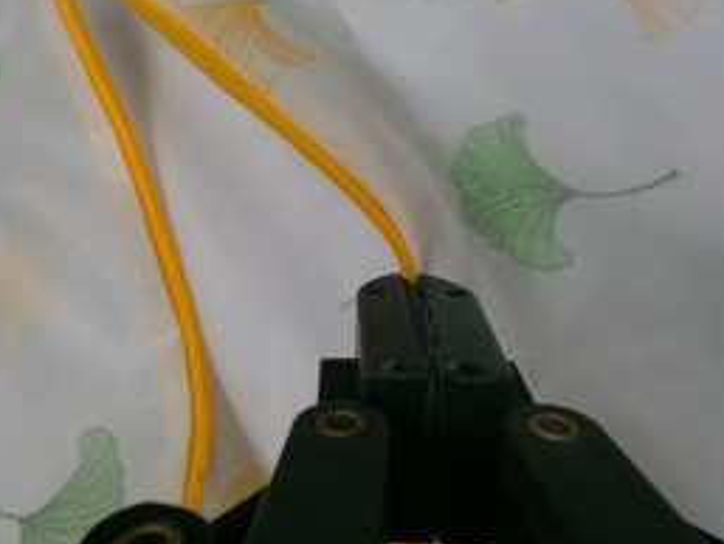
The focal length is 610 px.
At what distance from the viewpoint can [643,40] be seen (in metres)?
0.178

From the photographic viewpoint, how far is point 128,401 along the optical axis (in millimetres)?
169

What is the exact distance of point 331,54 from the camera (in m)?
0.191

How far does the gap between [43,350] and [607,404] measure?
6.20 inches

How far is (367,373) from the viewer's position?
0.269 feet

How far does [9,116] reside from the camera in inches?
7.90

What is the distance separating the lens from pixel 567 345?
0.156 m

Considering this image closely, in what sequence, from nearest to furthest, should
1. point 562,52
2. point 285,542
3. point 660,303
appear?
1. point 285,542
2. point 660,303
3. point 562,52

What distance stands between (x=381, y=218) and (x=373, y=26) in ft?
0.223

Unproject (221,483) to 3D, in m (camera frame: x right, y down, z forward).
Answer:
(-0.037, 0.056, 0.159)

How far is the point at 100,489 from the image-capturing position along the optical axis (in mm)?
163

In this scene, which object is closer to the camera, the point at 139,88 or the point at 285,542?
the point at 285,542

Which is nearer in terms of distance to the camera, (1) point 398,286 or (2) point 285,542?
(2) point 285,542

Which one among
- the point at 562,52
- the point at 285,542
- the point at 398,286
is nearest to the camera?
the point at 285,542

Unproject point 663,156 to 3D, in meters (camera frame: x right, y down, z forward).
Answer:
(0.081, -0.031, 0.167)

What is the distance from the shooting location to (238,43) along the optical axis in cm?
18.8

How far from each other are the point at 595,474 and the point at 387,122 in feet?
0.444

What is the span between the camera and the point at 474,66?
0.183m

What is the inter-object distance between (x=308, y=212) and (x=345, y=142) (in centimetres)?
2.3

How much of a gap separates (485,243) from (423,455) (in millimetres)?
96

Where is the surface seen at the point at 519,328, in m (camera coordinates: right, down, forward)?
(0.041, 0.015, 0.159)

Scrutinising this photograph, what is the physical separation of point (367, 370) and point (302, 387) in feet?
0.274

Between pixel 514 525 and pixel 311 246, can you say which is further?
pixel 311 246
